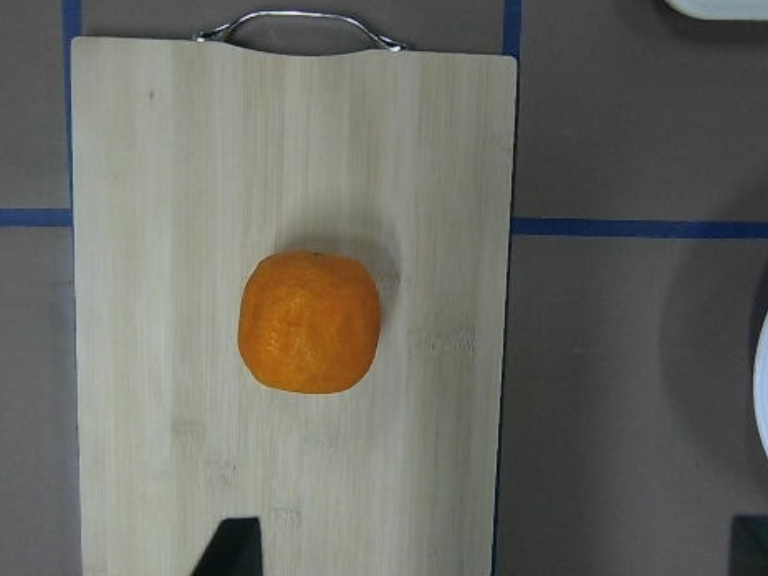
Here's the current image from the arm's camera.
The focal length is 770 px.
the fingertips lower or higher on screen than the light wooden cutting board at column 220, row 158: lower
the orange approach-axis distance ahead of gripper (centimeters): 21.3
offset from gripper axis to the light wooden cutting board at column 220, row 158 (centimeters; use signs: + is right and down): (-13.1, -8.4)
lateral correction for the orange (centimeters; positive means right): -7.2
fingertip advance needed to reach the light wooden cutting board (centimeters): 27.8
